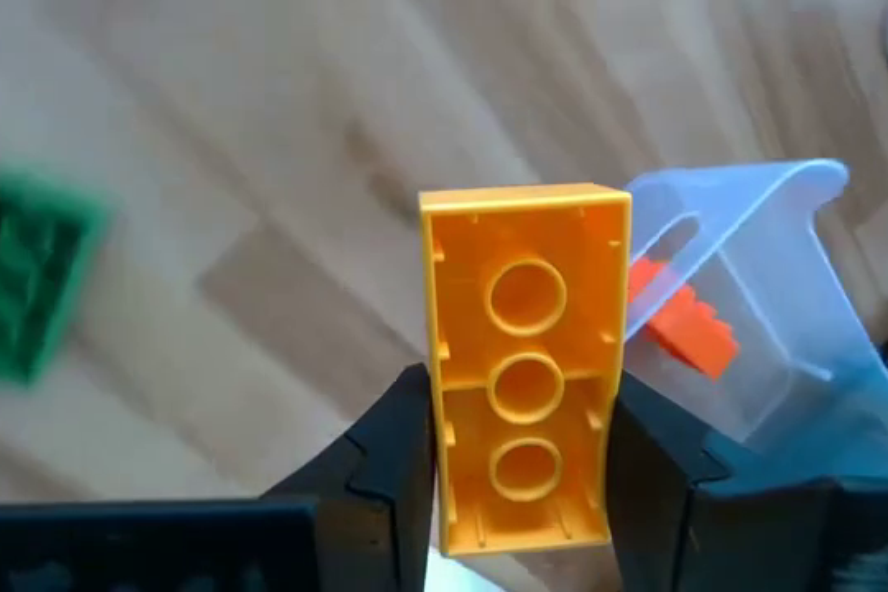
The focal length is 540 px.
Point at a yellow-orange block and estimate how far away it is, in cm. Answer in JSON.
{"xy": [523, 244], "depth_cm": 8.2}
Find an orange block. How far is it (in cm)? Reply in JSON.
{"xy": [691, 334], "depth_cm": 23.3}
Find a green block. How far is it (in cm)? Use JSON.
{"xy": [30, 231], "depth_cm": 16.0}
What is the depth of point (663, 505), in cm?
6.8
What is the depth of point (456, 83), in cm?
20.9
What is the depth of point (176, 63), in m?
0.18
